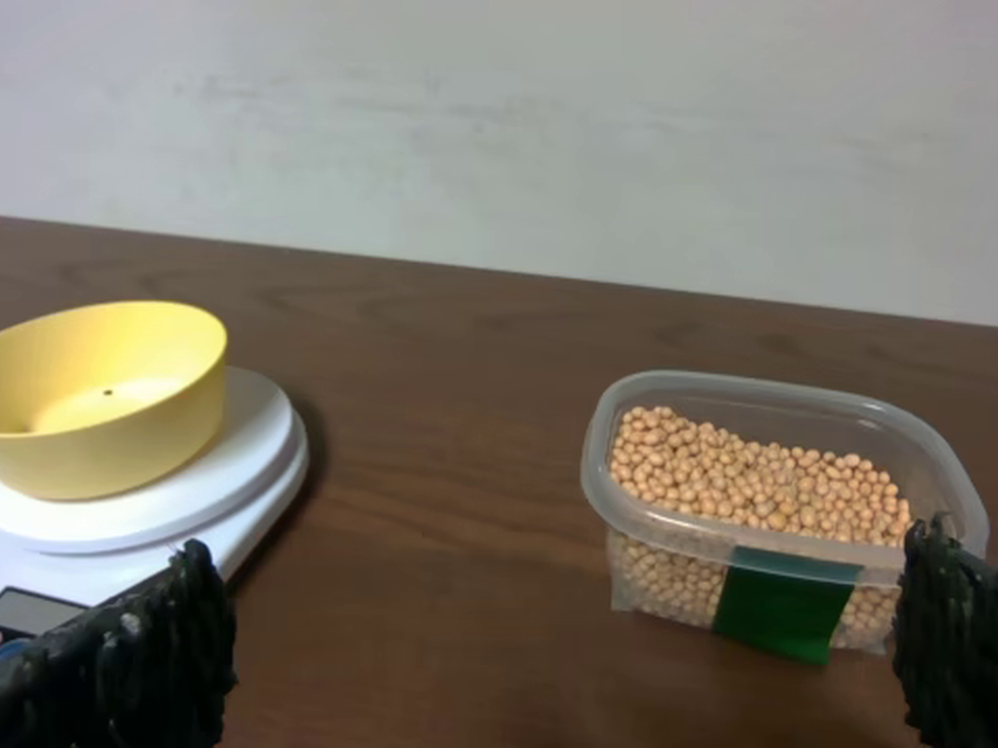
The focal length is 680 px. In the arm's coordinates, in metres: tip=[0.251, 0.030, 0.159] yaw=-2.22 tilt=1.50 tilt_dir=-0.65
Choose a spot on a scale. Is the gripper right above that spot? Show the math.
Scale: pixel (7, 559)
Spot straight below the gripper: below the image
Offset right in the image: about -0.222 m
Offset up in the image: about 0.139 m
Image right, in the arm's axes = (cos(yaw), sin(yaw)) = (cos(-2.22), sin(-2.22)) = (-0.605, -0.797)
Image up, in the arm's axes = (-sin(yaw), cos(yaw)) = (0.797, -0.605)
Move = offset right * image right + offset up * image up = -0.222 * (-0.605, -0.797) + 0.139 * (0.797, -0.605) = (0.245, 0.093) m
Target = tip + move = (0.251, 0.030) + (0.245, 0.093) = (0.496, 0.123) m
Distance to move = sqrt(0.245^2 + 0.093^2) = 0.262 m
Lined up (within 0.02 m)? 0.262 >= 0.02, so no
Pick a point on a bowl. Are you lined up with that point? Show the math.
Bowl: pixel (82, 397)
Spot straight below the gripper: below the image
Offset right in the image: about -0.232 m
Offset up in the image: about 0.219 m
Image right, in the arm's axes = (cos(yaw), sin(yaw)) = (cos(-2.22), sin(-2.22)) = (-0.605, -0.797)
Image up, in the arm's axes = (-sin(yaw), cos(yaw)) = (0.797, -0.605)
Move = offset right * image right + offset up * image up = -0.232 * (-0.605, -0.797) + 0.219 * (0.797, -0.605) = (0.315, 0.052) m
Target = tip + move = (0.251, 0.030) + (0.315, 0.052) = (0.566, 0.082) m
Distance to move = sqrt(0.315^2 + 0.052^2) = 0.319 m
Lined up (within 0.02 m)? 0.319 >= 0.02, so no
